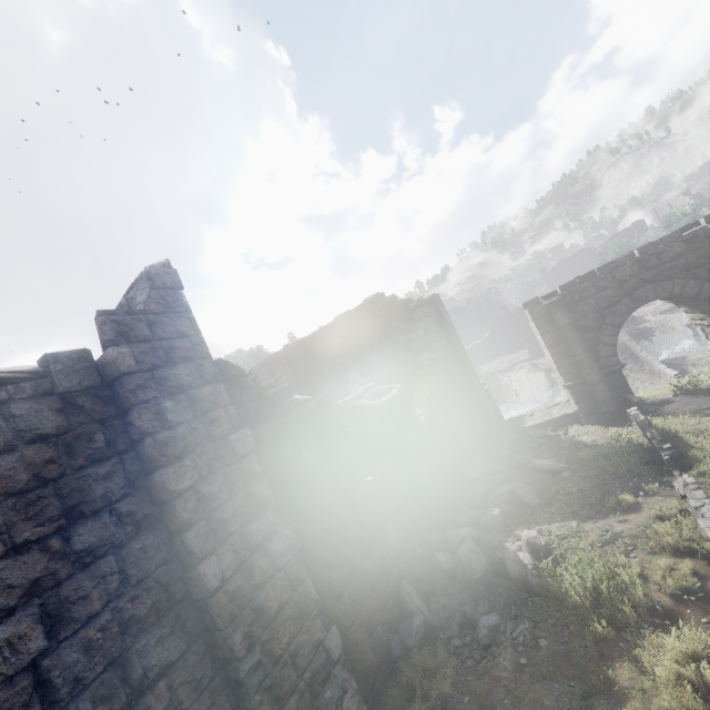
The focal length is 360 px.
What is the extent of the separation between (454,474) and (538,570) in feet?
15.9

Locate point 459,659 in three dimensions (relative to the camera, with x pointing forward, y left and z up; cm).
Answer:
(525, -155, -450)

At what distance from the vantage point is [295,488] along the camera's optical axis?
18.2ft

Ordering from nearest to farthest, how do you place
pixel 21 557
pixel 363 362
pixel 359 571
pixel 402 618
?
1. pixel 21 557
2. pixel 359 571
3. pixel 402 618
4. pixel 363 362

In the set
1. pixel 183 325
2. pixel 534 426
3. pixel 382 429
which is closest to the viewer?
pixel 183 325

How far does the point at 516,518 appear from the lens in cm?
856

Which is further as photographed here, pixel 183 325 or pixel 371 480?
pixel 371 480

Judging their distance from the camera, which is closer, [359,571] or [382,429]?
[359,571]

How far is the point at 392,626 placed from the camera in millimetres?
6035

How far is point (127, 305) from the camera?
5324 millimetres

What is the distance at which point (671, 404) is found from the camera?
12141 mm

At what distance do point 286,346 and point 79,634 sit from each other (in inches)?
758

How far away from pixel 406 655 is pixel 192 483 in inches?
183

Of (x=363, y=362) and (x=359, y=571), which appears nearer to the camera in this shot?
(x=359, y=571)

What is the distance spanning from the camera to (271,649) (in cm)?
393

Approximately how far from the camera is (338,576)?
18.2 ft

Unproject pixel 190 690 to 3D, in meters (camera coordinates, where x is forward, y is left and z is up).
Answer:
(3.45, 1.60, -3.26)

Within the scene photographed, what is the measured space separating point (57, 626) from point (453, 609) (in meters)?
5.66

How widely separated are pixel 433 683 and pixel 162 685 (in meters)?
3.50

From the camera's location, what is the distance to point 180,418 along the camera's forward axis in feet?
13.8

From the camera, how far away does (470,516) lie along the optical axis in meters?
8.43

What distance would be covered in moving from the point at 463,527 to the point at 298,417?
5.10m

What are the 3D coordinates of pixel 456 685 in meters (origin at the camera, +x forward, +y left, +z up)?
(4.86, -1.39, -4.52)
